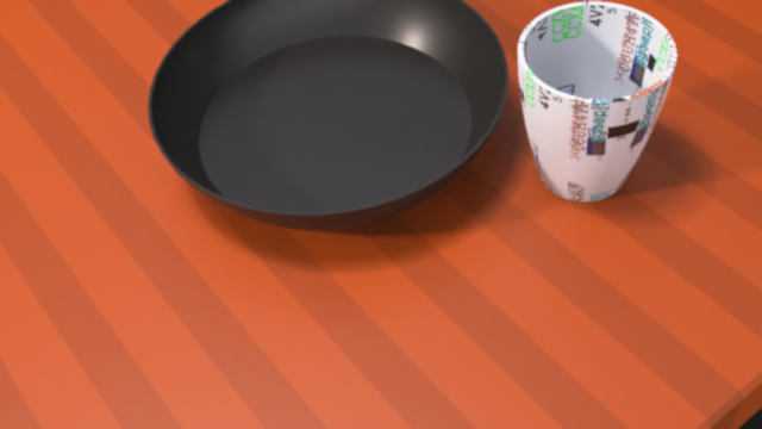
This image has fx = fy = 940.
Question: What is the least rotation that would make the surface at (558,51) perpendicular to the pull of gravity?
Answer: 83 degrees.

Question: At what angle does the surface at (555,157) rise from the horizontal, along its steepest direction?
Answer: 79 degrees.

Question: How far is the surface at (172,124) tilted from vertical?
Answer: 29 degrees.

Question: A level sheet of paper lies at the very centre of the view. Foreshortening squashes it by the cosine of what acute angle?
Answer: 41 degrees.

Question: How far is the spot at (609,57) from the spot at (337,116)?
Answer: 11 centimeters.

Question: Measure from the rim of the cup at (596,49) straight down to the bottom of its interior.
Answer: 5 centimeters.

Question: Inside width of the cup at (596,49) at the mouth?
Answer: 5 centimeters.

